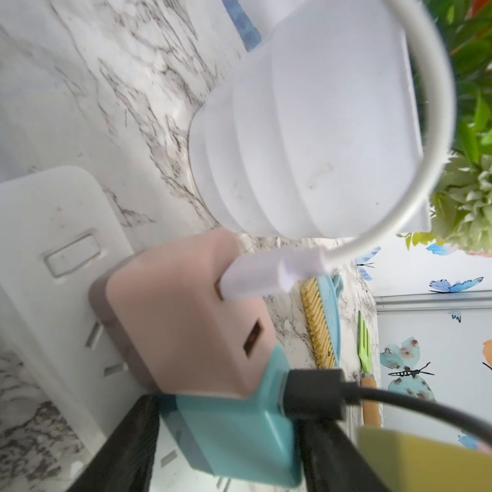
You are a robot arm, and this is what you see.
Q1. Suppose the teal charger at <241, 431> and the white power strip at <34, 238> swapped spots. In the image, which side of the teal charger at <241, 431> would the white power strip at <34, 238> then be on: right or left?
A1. Right

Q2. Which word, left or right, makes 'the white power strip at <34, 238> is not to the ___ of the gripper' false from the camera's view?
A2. Left

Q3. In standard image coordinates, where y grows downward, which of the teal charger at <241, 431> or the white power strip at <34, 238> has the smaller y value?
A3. The white power strip

